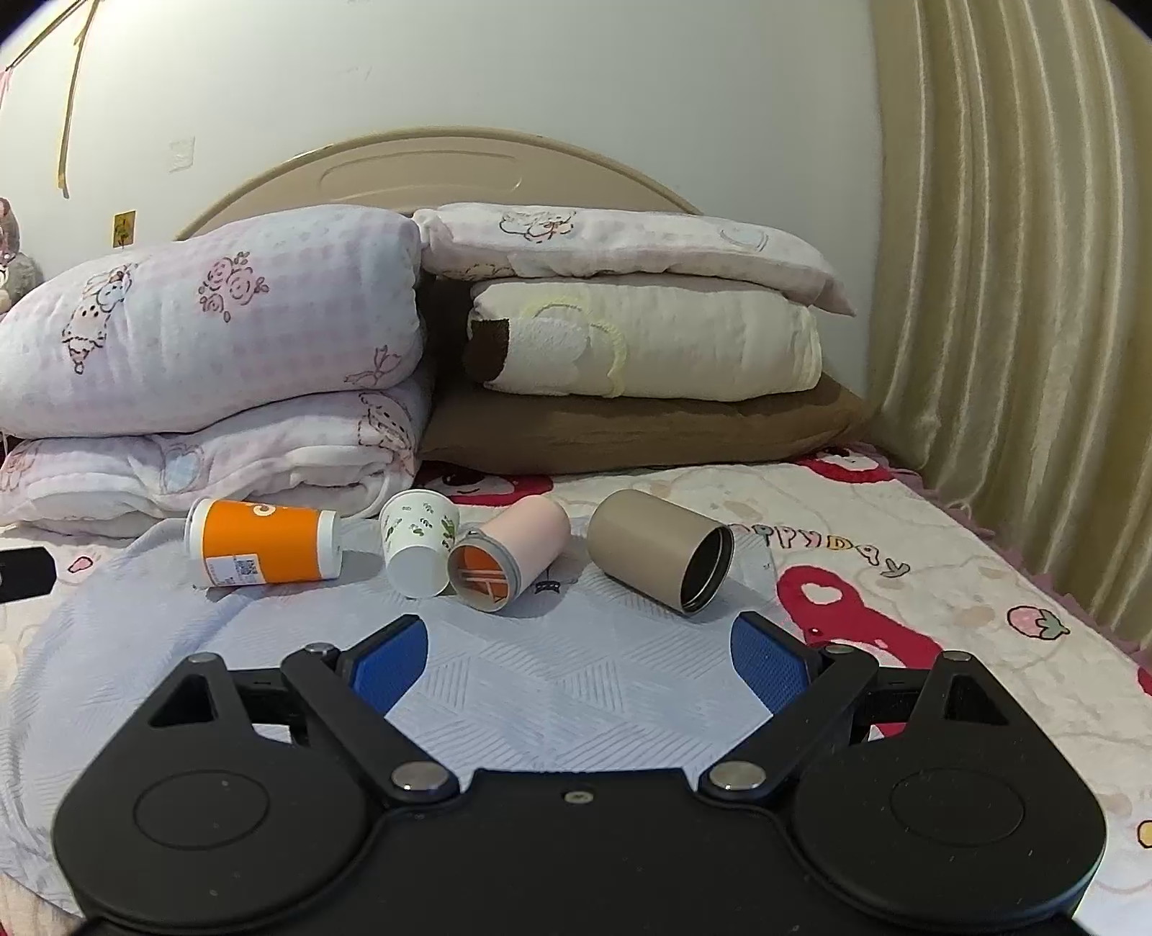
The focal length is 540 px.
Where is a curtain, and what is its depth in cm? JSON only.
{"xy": [1009, 324], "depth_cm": 74.6}
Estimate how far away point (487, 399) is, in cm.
67.0
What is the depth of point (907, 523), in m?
0.60
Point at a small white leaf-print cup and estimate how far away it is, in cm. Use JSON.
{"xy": [420, 551], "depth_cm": 40.3}
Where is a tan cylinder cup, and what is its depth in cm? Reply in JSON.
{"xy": [659, 558], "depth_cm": 39.9}
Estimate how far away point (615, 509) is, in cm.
44.2
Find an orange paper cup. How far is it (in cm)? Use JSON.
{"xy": [263, 551], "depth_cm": 39.3}
